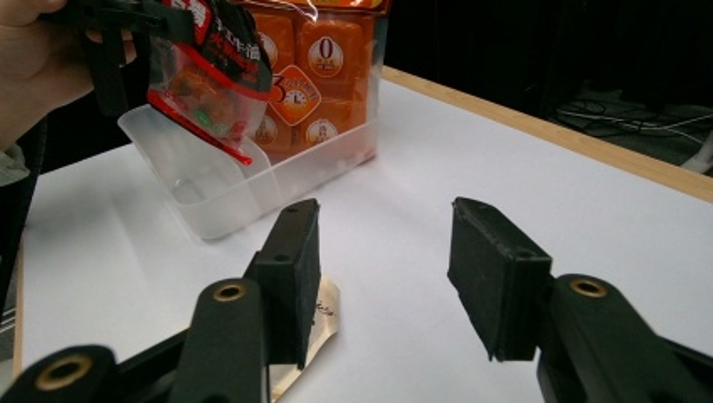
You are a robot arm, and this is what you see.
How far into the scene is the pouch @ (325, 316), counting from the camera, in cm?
25.0 cm.
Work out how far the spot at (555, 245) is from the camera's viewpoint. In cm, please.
29.0 cm.
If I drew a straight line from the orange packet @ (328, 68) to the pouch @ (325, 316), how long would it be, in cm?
24.0 cm.
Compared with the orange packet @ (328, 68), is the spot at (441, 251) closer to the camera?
Yes.
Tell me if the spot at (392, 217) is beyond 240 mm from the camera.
Yes.
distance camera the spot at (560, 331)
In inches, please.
2.4 in.
